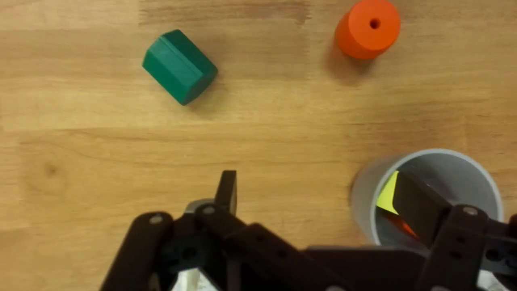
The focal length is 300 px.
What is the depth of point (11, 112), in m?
0.231
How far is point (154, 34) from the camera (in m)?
0.234
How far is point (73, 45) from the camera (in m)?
0.231
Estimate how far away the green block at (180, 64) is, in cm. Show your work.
True size ≈ 3.6 cm
Edges: (160, 84), (197, 48)
Size in the image = √((197 − 160)² + (84 − 48)²) = 52 px
Depth = focal length × true size ÷ size in the image = 300 × 3.6 ÷ 52 = 20.8 cm
